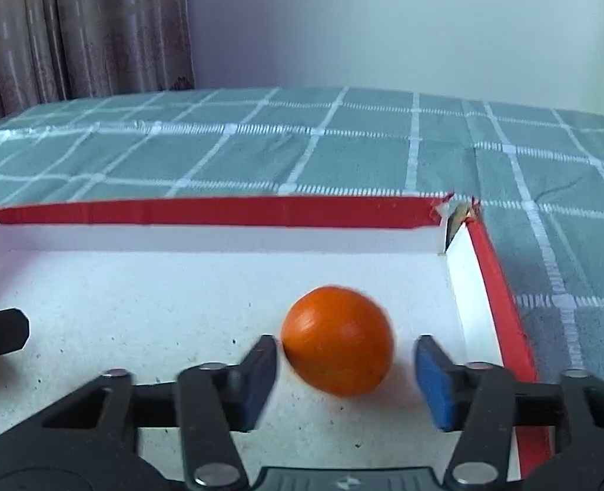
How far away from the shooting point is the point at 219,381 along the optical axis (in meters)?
0.094

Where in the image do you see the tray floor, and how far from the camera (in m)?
[145, 283], 0.240 m

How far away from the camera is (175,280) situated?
0.241 m

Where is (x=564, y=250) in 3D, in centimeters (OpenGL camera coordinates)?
(16.5, -0.4, -24.4)

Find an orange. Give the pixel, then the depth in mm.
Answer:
(337, 341), 130 mm

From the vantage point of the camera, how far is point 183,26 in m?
1.204

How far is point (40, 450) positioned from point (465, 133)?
43.0cm

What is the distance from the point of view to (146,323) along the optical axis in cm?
21.5

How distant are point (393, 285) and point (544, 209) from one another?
14.7cm

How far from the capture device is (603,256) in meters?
0.235

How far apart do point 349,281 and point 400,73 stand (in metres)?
0.907

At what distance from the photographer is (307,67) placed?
110.8 cm

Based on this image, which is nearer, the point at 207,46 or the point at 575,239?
the point at 575,239

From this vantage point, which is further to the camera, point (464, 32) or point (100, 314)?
point (464, 32)

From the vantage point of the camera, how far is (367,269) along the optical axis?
23.8cm

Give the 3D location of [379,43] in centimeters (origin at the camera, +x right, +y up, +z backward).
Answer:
(18.0, 49.1, -98.0)

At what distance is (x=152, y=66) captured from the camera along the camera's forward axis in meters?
1.193

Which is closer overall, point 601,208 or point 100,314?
point 100,314

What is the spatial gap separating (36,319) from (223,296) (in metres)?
0.114
